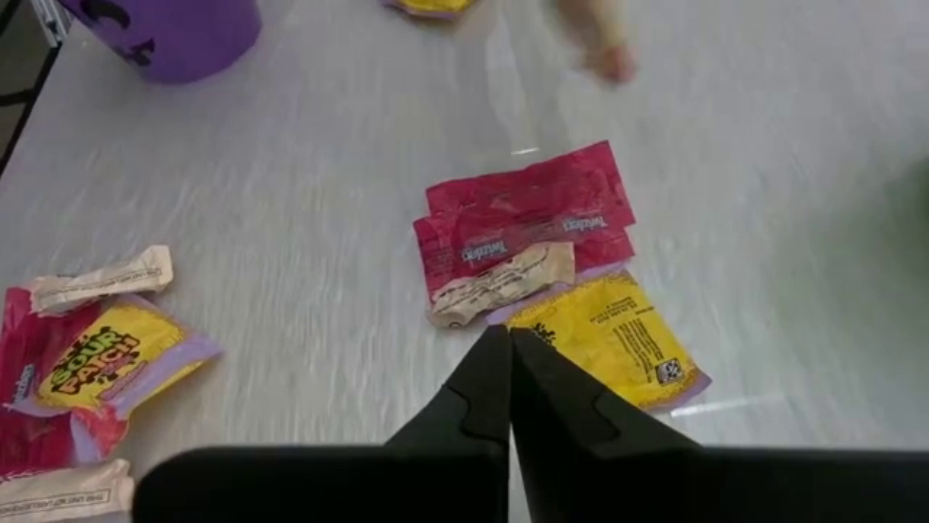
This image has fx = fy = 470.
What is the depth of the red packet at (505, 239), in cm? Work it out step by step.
Real size ~ 11.5 cm
Edges: (421, 256), (626, 216)
Size in pixels = sqrt((626 - 421)**2 + (256 - 216)**2) = 209 px
Depth = focal length * real size / size in pixels = 470 * 11.5 / 209 = 25.9 cm
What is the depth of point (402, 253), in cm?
26.9
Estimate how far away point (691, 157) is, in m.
0.274
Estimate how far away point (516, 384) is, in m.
0.085
